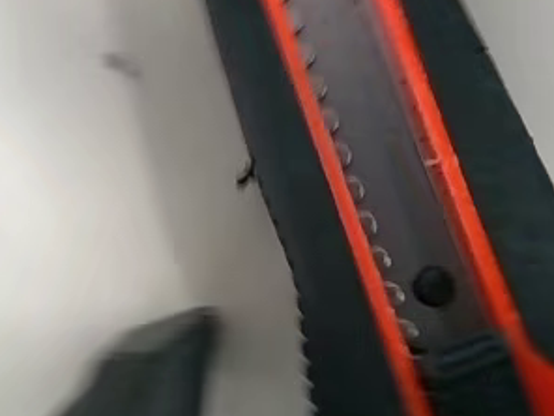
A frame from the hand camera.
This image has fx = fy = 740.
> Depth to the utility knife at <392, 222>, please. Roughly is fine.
Roughly 0.09m.
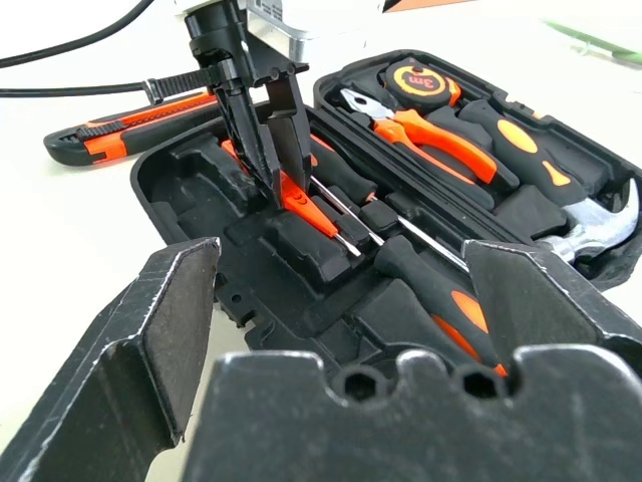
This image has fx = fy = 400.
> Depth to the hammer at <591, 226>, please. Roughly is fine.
Roughly 0.25m.
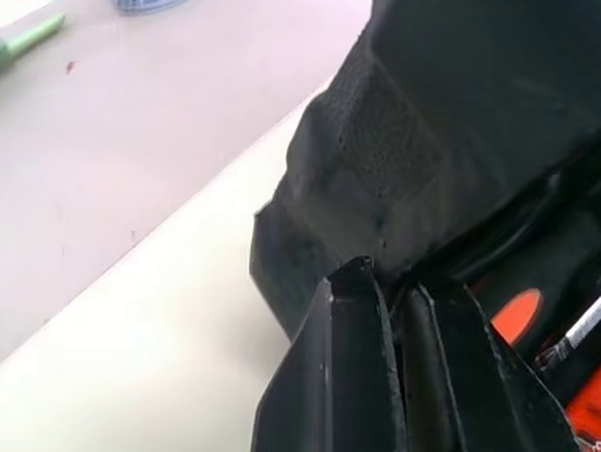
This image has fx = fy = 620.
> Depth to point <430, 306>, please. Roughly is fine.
Roughly 0.08m.
